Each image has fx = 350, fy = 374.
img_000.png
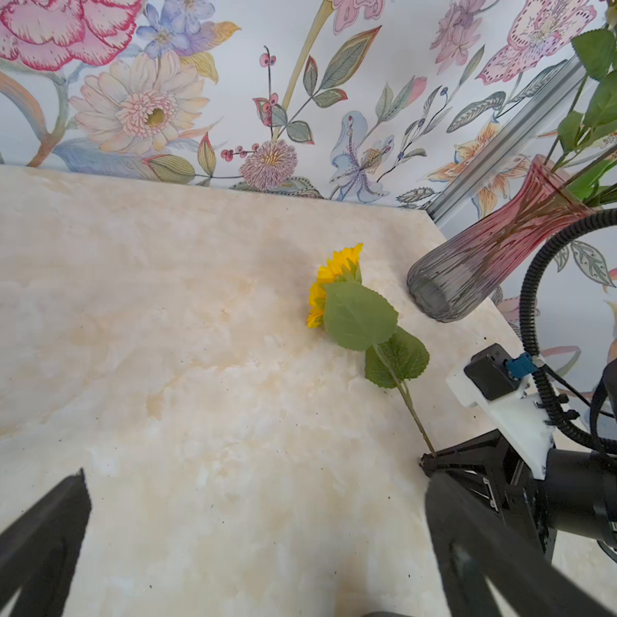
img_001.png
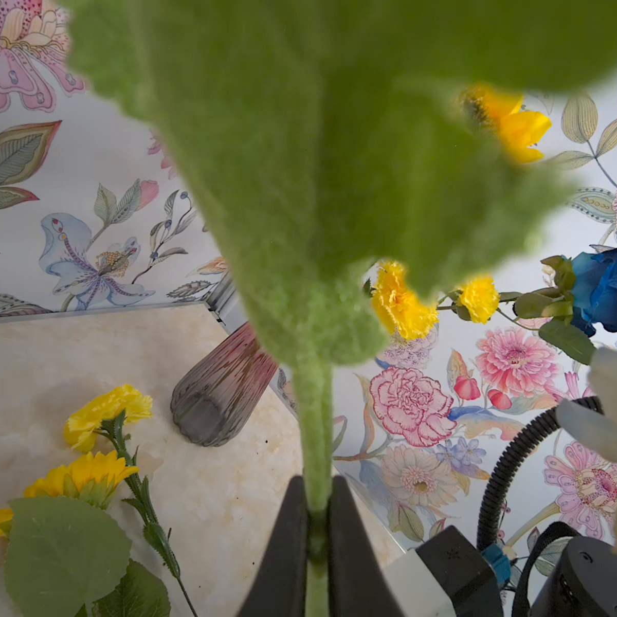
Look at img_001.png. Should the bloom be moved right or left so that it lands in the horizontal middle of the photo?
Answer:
left
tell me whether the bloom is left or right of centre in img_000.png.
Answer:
left
